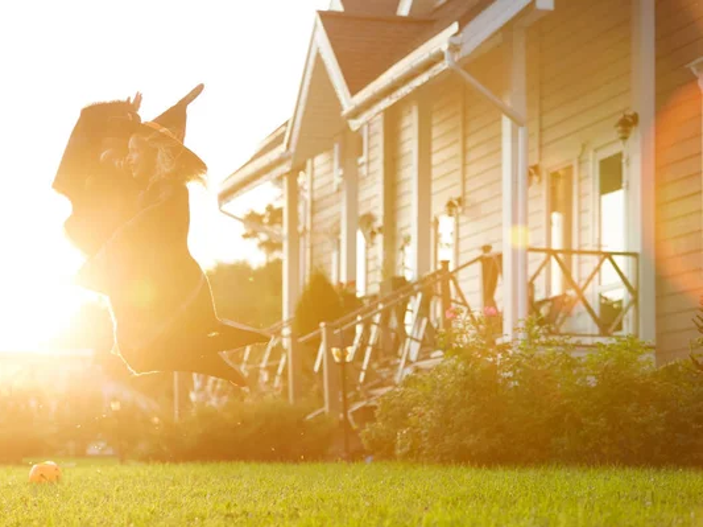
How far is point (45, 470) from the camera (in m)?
13.64
